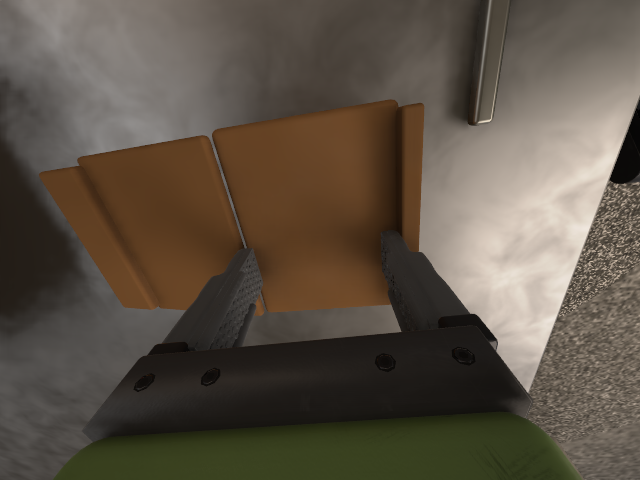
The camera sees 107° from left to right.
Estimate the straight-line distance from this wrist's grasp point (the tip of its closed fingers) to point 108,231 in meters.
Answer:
0.148

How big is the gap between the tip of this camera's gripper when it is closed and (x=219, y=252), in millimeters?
66

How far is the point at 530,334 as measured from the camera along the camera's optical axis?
0.300 metres

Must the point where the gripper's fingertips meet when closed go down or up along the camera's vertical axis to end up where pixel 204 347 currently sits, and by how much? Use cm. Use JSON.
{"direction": "down", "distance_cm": 2.6}

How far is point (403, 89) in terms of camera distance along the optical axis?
0.641ft

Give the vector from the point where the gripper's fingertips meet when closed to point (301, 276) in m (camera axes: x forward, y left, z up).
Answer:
(0.010, 0.012, -0.013)

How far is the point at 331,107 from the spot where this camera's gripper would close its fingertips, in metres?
0.137

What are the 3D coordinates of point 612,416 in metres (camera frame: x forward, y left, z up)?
(1.617, -1.998, -1.206)

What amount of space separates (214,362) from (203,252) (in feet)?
0.369

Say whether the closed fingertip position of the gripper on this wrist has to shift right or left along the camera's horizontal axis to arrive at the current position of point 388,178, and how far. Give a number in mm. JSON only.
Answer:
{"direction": "right", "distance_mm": 39}

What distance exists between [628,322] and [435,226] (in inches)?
74.73

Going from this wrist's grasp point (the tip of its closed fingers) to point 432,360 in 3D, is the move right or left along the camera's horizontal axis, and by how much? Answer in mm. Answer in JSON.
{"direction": "right", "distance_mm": 27}

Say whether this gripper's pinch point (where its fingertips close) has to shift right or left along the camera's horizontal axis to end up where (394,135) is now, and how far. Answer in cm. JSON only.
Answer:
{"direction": "right", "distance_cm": 3.9}

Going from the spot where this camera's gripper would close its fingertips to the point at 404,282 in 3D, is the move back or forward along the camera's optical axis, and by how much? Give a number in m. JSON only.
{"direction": "back", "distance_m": 0.055}

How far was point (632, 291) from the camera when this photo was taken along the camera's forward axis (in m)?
1.185

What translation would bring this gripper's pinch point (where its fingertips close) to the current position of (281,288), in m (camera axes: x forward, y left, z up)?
(0.016, 0.027, -0.023)

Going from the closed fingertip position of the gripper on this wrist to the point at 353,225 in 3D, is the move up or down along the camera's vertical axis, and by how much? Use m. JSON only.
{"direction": "up", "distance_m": 0.021}

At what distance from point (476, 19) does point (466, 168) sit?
0.108m

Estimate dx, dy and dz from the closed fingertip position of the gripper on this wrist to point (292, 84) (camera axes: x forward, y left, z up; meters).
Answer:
(0.046, 0.022, 0.143)

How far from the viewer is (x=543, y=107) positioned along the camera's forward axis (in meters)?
0.194
